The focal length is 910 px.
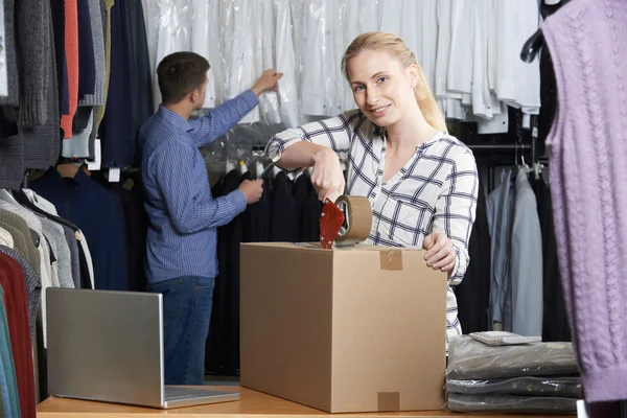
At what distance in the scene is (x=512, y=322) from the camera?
404 centimetres

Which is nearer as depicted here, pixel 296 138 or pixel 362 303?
pixel 362 303

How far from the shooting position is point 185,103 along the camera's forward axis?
3951mm

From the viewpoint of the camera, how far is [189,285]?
3834 millimetres

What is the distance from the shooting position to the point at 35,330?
250 cm

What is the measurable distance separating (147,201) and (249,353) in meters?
2.19

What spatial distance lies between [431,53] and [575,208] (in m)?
3.15

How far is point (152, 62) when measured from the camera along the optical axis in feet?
14.0

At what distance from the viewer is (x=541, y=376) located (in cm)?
162

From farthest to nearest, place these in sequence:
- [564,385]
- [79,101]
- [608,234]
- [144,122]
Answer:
1. [144,122]
2. [79,101]
3. [564,385]
4. [608,234]

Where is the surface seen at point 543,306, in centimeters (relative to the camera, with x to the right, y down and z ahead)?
(102, 43, 403)

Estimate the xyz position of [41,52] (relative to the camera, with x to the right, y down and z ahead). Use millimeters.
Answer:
(-704, -404, 2342)

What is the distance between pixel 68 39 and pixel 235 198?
1160mm

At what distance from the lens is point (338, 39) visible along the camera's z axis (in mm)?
4188

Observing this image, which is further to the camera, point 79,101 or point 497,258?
point 497,258

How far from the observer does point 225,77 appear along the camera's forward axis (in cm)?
421

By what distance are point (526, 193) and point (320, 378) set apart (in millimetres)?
2551

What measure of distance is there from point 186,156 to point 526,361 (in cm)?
243

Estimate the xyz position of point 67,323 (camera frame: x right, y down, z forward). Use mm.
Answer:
(-505, 235, 1858)

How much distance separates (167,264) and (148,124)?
24.4 inches

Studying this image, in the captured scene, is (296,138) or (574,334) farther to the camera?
(296,138)

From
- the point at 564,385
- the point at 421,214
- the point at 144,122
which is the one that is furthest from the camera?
the point at 144,122

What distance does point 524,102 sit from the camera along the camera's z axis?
4.03 m
